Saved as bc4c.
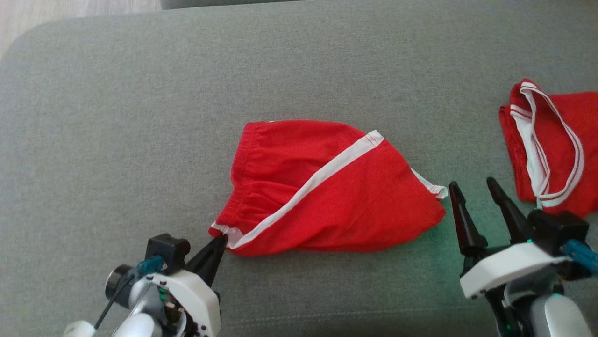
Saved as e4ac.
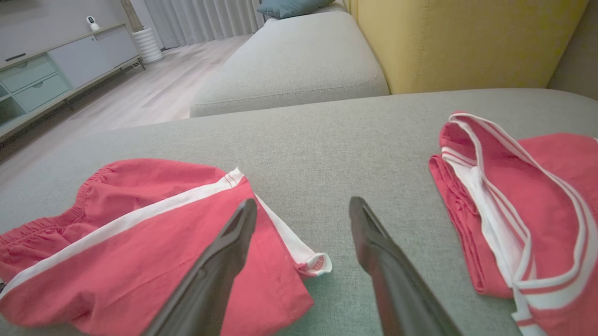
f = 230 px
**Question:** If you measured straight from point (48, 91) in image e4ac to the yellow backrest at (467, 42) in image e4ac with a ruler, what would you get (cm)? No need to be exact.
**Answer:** I get 266 cm.

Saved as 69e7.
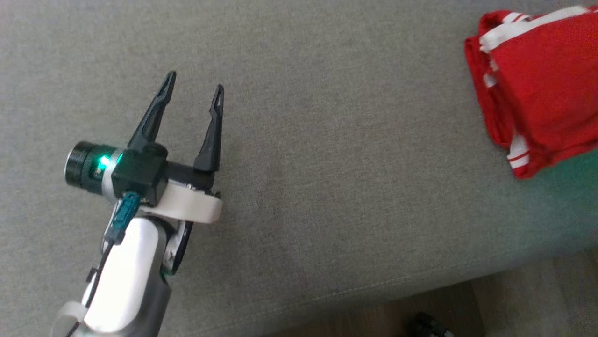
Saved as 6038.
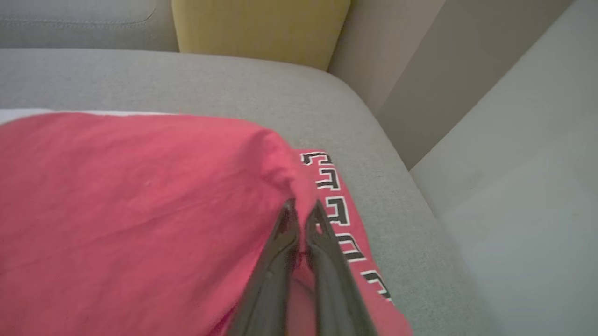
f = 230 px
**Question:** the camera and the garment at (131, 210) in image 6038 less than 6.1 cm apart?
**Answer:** No

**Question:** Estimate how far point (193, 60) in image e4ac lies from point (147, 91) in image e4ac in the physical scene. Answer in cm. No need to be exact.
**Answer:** 82 cm or so.

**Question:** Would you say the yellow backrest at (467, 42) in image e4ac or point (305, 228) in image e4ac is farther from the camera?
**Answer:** The farther one is the yellow backrest at (467, 42) in image e4ac.

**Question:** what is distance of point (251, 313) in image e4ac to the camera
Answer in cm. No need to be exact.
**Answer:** 14 cm from the camera.

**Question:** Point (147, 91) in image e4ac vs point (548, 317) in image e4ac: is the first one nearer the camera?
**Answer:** No

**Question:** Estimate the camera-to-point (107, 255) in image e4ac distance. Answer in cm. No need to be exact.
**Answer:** 18 cm from the camera.

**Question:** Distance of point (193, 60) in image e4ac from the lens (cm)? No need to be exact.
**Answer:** It's 256 cm away.

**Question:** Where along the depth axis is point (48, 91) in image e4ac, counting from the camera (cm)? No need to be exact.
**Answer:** Roughly 169 cm.

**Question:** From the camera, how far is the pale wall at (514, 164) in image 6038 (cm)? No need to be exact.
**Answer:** About 41 cm from the camera.

